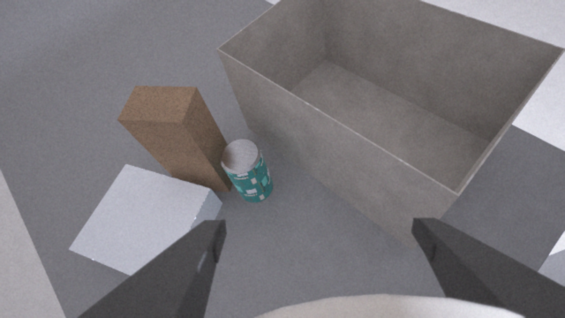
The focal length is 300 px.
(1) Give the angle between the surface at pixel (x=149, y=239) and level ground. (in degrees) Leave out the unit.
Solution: 0
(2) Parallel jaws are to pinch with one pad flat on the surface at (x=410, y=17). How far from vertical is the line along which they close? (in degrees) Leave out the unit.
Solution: 90
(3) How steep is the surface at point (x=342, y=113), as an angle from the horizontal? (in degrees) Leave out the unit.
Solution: 0
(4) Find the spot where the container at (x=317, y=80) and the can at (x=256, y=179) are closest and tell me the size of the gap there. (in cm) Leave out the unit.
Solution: 5.3
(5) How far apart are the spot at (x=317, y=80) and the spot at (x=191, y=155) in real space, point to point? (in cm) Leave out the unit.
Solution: 36.0
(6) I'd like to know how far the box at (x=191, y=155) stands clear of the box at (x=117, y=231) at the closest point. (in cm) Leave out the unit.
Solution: 0.7
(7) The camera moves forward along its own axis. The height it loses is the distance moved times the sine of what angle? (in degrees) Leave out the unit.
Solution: 58
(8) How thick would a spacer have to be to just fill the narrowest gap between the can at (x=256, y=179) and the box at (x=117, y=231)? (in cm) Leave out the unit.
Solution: 3.7
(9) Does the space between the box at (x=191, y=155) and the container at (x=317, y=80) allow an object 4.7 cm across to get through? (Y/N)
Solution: Y.
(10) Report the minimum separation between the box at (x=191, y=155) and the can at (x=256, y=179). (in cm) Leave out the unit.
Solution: 1.6
